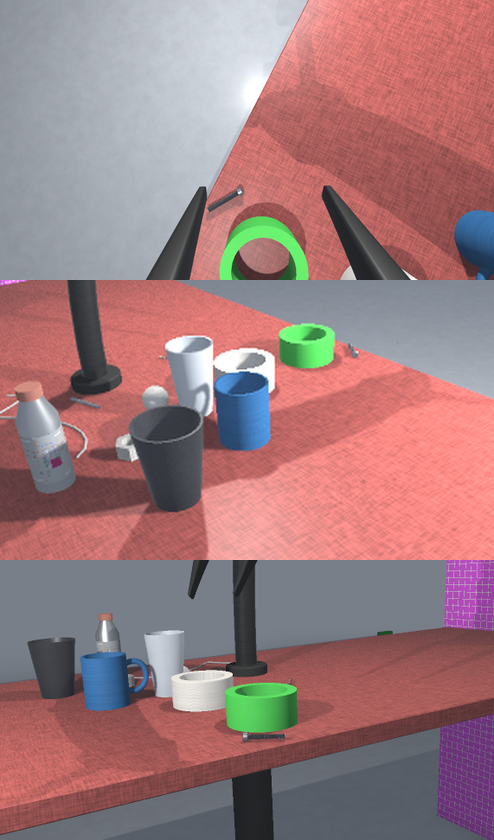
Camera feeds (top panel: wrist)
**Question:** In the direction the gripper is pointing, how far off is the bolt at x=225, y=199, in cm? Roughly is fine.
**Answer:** 13cm

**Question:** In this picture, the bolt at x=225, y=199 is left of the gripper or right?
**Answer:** Left

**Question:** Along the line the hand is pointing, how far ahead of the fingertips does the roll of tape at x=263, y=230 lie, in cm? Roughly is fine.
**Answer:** 8cm

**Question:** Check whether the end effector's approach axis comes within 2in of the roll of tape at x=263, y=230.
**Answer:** No

